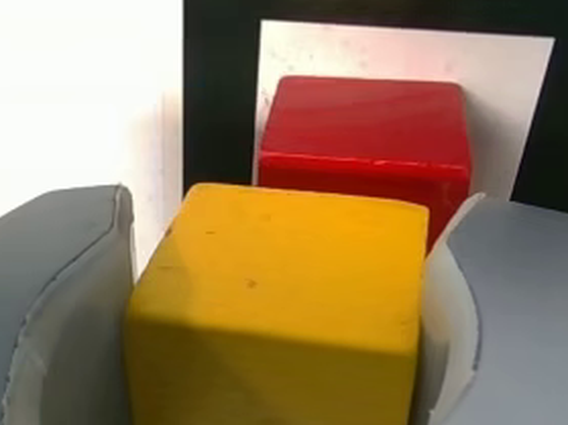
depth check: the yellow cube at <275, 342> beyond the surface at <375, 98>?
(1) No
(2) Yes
(1)
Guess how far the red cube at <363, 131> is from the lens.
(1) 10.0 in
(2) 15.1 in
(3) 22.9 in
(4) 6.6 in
(4)
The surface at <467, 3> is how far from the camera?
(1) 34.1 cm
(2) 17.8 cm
(2)
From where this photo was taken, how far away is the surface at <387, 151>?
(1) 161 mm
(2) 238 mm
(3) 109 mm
(1)
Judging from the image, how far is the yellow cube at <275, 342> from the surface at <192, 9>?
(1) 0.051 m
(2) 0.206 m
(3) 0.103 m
(3)
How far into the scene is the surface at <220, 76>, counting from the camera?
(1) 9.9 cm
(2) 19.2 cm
(2)
